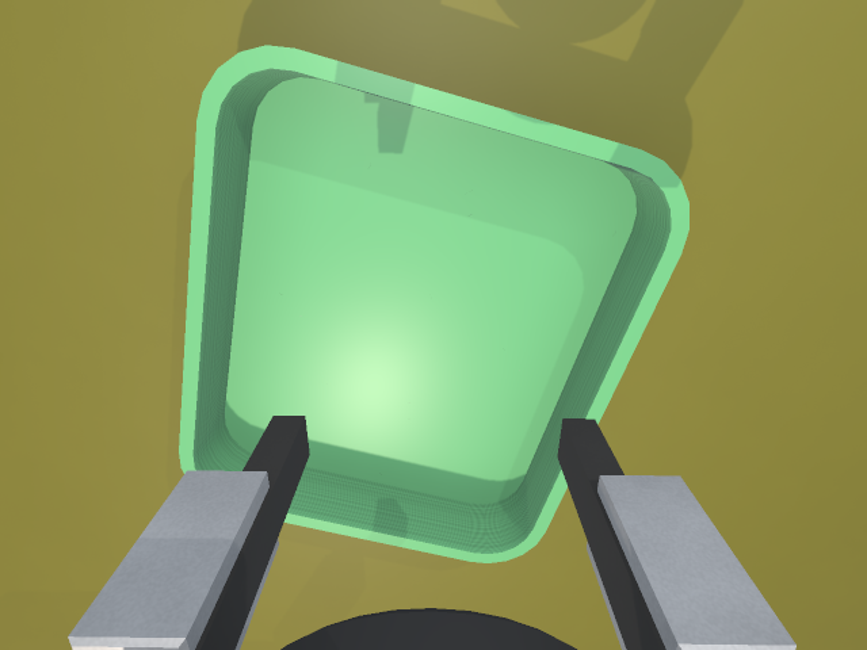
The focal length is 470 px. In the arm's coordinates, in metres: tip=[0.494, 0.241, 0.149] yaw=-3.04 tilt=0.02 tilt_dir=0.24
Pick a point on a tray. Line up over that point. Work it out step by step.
Tray: pixel (411, 295)
Spot straight below the gripper: (438, 305)
Error right in the picture ≈ -0.016 m
Error up in the picture ≈ 0.006 m
Picture right, in the arm's axes = (cos(yaw), sin(yaw)) = (cos(-3.04), sin(-3.04)) = (-0.995, -0.101)
Picture up, in the arm's axes = (-sin(yaw), cos(yaw)) = (0.101, -0.995)
Move = error right × picture right + error up × picture up = -0.016 × (-0.995, -0.101) + 0.006 × (0.101, -0.995) = (0.017, -0.004) m
Target = tip + move = (0.494, 0.241) + (0.017, -0.004) = (0.511, 0.237) m
Length of the move = √(0.017² + (-0.004)²) = 0.017 m
Lined up already (within 0.02 m)? 0.017 < 0.02, so yes
